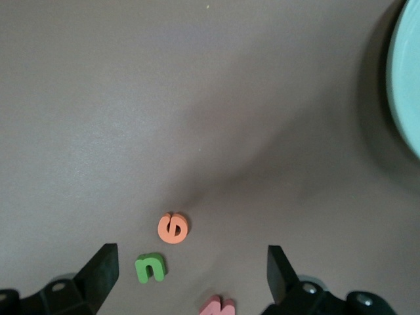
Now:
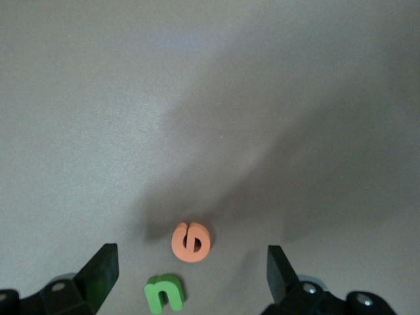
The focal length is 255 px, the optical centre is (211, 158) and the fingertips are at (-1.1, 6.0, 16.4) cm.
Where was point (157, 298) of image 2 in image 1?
[145, 271]
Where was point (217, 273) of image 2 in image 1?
[192, 253]
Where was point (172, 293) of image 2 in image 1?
[157, 267]
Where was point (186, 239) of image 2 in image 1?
[169, 225]
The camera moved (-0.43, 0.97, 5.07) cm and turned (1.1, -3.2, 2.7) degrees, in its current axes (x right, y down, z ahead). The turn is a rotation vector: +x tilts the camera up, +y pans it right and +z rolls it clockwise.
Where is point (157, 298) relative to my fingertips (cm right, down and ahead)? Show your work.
Match in image 1: (145, 271)
Lens distortion: small
Corrected for the turn = (145, 271) rotated by (-1.1, 3.2, -2.7) degrees = (165, 278)
Disparity in y = 278 - 298 = -20 px
Pixels from centre = 278 - 158 = 120 px
Depth = (focal length × move down - pixels from centre × move ahead) / disparity = (255 × 0.97 - 120 × 5.07) / (-20) = (247.35 - 608.4) / (-20) = -361.05 / (-20) = 18.1 cm
Right of the camera = (x - centre x) × depth / focal length = (157 - 211) × 18.1 / 255 = -3.8 cm
Down from the camera = (y - centre y) × depth / focal length = (298 - 158) × 18.1 / 255 = 9.9 cm
Offset = (right, down, depth) - fingertips = (-3.8, 9.9, 18.1) - (-1.1, 6.0, 16.4) = (-2.7, 3.9, 1.7) cm
Would the fingertips close on that exact spot? no
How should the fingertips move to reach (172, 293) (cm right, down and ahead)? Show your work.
Match in image 1: (157, 267)
Lens distortion: small
Corrected for the turn = (157, 267) rotated by (-1.1, 3.2, -2.7) degrees = (177, 274)
Disparity in y = 274 - 293 = -19 px
Pixels from centre = 274 - 158 = 116 px
Depth = (focal length × move down - pixels from centre × move ahead) / disparity = (255 × 0.97 - 116 × 5.07) / (-19) = (247.35 - 588.12) / (-19) = -340.77 / (-19) = 17.9 cm
Right of the camera = (x - centre x) × depth / focal length = (172 - 211) × 17.9 / 255 = -2.7 cm
Down from the camera = (y - centre y) × depth / focal length = (293 - 158) × 17.9 / 255 = 9.5 cm
Offset = (right, down, depth) - fingertips = (-2.7, 9.5, 17.9) - (-1.1, 6.0, 16.4) = (-1.6, 3.5, 1.5) cm
Would the fingertips close on that exact spot? no
